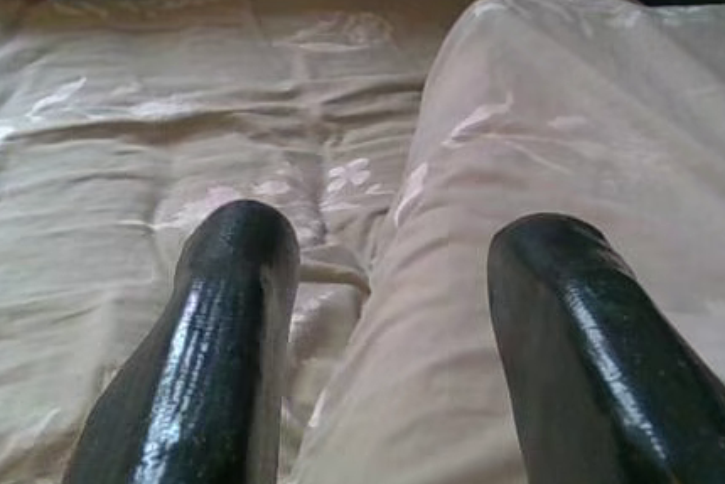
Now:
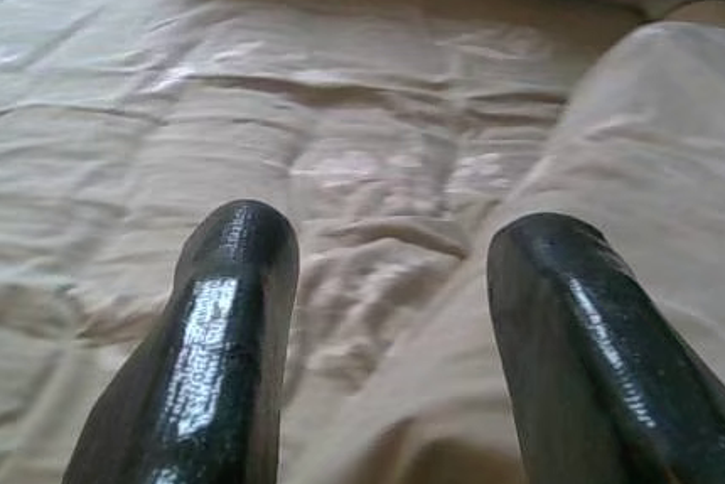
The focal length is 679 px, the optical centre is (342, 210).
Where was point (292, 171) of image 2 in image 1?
[154, 226]
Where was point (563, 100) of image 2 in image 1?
[416, 87]
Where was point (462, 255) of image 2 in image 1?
[359, 282]
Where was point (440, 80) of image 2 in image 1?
[289, 87]
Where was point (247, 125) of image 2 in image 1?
[90, 183]
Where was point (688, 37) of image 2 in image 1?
[523, 8]
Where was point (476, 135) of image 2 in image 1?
[338, 142]
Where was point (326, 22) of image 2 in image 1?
[151, 42]
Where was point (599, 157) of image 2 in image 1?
[474, 161]
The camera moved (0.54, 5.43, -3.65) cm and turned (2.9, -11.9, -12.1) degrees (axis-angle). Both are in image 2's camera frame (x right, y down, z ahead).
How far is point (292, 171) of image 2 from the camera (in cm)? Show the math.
Match in image 1: (154, 226)
Lens distortion: small
Corrected for the turn = (154, 226) rotated by (-2.9, 11.9, 12.1) degrees = (296, 235)
Disparity in y = 235 - 171 = 64 px
Pixels from centre = 235 - 210 = 25 px
Depth = (focal length * move down - pixels from centre * move ahead) / disparity = (679 * 5.43 - 25 * (-3.65)) / 64 = (3686.97 - (-91.25)) / 64 = 3778.22 / 64 = 59.0 cm
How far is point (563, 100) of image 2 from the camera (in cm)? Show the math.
Match in image 1: (416, 87)
Lens distortion: small
Corrected for the turn = (416, 87) rotated by (-2.9, 11.9, 12.1) degrees = (584, 151)
Disparity in y = 151 - 100 = 51 px
Pixels from centre = 151 - 210 = -59 px
Depth = (focal length * move down - pixels from centre * move ahead) / disparity = (679 * 5.43 - (-59) * (-3.65)) / 51 = (3686.97 - 215.35) / 51 = 3471.62 / 51 = 68.1 cm
